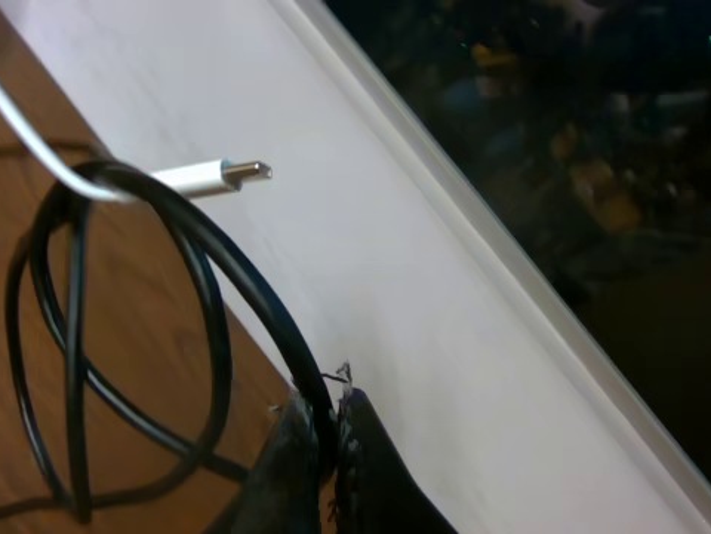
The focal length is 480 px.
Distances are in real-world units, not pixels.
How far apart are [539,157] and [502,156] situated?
159 mm

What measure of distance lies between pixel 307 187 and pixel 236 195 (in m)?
0.112

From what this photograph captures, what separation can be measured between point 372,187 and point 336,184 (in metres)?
0.043

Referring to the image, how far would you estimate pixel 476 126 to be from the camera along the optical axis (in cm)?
230.4

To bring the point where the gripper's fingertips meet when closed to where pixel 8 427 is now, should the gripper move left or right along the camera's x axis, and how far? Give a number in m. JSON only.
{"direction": "left", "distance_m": 0.343}

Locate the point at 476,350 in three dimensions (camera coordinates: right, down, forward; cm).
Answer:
(13.2, 9.2, 54.1)

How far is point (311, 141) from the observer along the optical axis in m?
0.531

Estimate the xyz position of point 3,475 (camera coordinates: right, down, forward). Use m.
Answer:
(-0.340, 0.201, 0.438)

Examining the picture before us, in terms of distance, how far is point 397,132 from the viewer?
0.490 m

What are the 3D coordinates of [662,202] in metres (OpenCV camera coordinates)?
(1.304, -0.275, 2.127)

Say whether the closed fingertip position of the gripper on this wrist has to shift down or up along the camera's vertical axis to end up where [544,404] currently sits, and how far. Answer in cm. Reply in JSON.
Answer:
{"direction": "down", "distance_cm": 11.2}

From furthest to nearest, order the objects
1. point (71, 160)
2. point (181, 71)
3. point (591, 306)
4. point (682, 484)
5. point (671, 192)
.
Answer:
point (671, 192), point (591, 306), point (71, 160), point (181, 71), point (682, 484)

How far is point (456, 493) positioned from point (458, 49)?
214.0cm

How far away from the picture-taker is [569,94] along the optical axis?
2.196 metres

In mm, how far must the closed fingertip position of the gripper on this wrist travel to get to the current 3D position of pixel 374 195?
443

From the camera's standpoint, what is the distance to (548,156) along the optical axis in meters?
2.226

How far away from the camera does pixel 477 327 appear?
1.736ft

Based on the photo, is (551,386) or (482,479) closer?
(551,386)

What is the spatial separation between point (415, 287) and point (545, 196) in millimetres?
1814

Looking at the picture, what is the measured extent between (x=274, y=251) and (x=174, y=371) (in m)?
0.201

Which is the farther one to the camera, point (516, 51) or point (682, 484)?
point (516, 51)

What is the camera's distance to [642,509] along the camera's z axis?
52.4cm

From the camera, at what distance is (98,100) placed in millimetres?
664

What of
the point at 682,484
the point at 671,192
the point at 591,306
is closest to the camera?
the point at 682,484

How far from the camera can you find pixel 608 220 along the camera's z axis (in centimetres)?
221.2

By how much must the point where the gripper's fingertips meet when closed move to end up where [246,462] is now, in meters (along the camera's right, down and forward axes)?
(-0.133, 0.216, 0.513)
